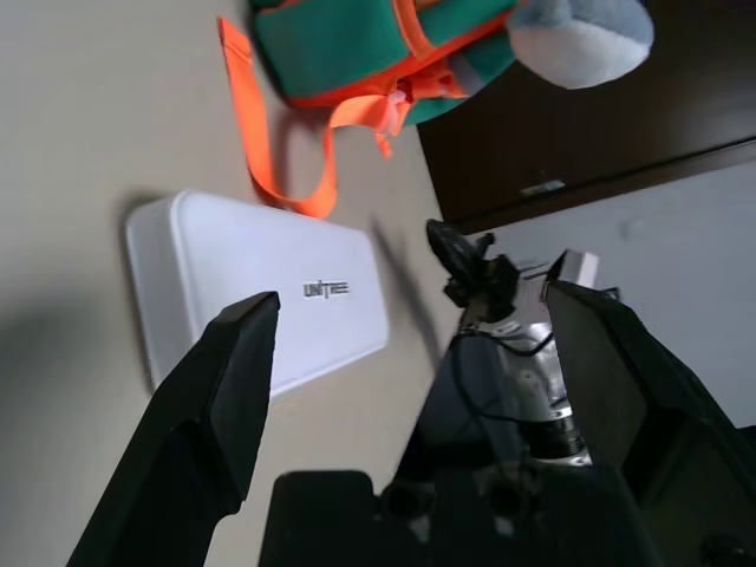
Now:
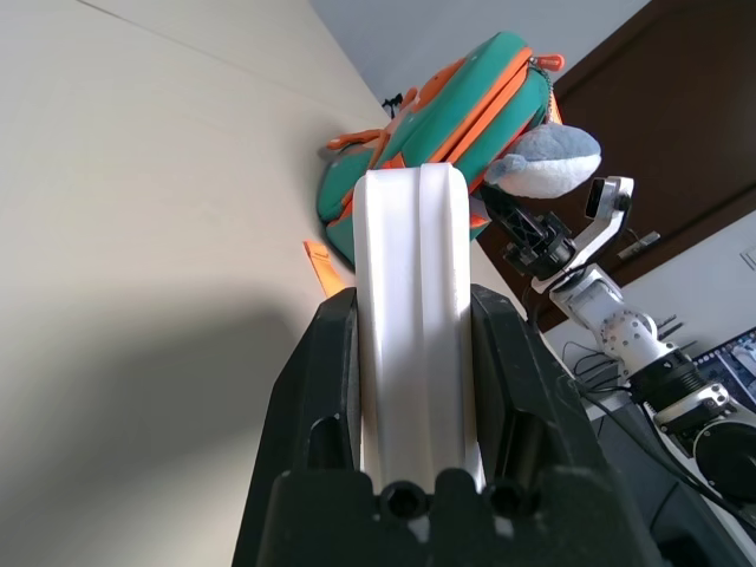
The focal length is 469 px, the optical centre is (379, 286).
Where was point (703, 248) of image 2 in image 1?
[594, 208]
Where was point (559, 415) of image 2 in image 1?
on the gripper
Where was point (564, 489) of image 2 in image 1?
on the gripper
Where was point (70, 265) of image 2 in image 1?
out of view
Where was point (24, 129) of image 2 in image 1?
out of view
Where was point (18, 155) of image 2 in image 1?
out of view
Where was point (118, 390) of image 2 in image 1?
out of view
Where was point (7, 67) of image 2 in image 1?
out of view
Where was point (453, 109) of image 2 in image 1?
out of view
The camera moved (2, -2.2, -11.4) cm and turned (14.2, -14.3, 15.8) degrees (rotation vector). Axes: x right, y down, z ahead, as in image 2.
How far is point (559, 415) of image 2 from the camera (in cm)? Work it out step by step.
In image 1: it moves with the camera, so can't triangulate
Estimated depth: about 7.7 cm
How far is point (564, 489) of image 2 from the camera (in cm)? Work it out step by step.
In image 1: it moves with the camera, so can't triangulate
Estimated depth: about 6.2 cm
